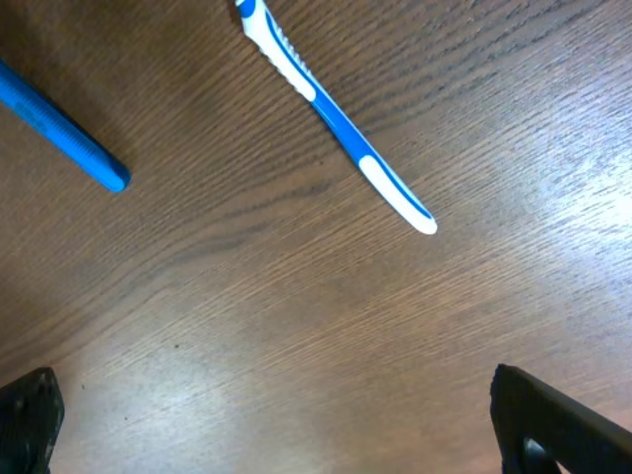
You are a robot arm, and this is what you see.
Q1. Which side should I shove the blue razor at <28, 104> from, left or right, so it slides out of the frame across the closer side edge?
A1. Right.

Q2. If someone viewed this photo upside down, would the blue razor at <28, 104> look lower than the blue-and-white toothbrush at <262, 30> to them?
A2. No.

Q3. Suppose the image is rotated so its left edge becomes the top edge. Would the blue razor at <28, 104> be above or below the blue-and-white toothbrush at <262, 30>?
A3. Above.

